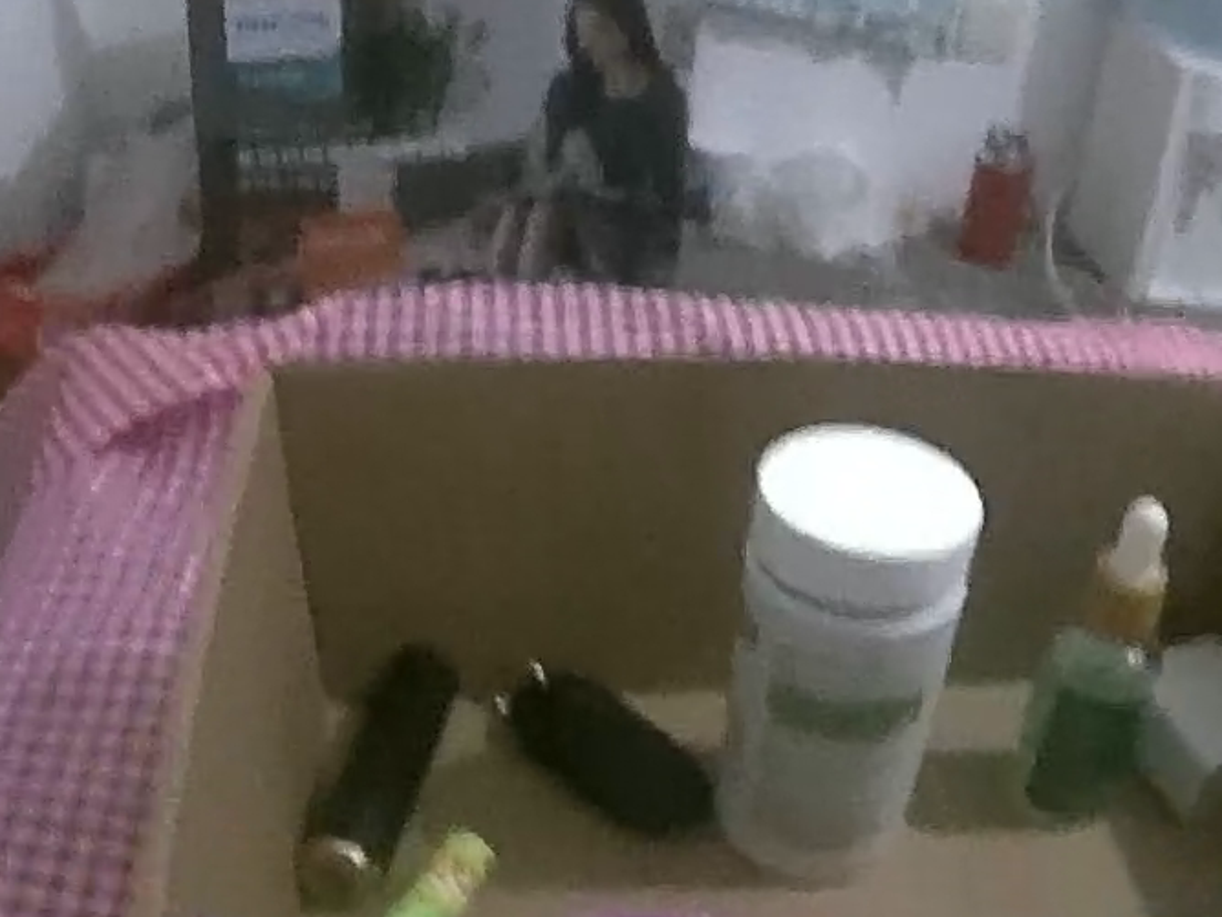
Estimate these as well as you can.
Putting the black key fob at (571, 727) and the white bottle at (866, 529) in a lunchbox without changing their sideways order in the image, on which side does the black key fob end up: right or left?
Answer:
left
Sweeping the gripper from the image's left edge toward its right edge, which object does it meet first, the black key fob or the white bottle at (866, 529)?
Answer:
the black key fob
